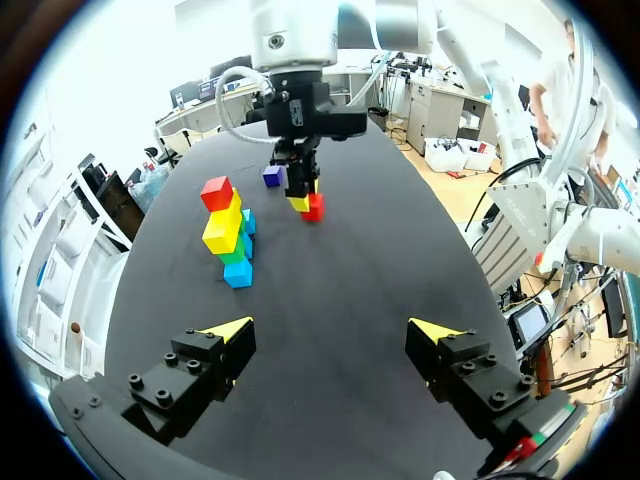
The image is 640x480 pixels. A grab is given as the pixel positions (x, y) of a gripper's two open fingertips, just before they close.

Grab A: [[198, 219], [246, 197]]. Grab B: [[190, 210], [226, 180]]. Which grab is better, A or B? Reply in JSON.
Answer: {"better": "A", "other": "misses"}

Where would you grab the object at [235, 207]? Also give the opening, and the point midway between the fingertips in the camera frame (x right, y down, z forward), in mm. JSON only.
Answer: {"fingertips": [[198, 215], [242, 206]], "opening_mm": 65, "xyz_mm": [-138, -42, 236]}

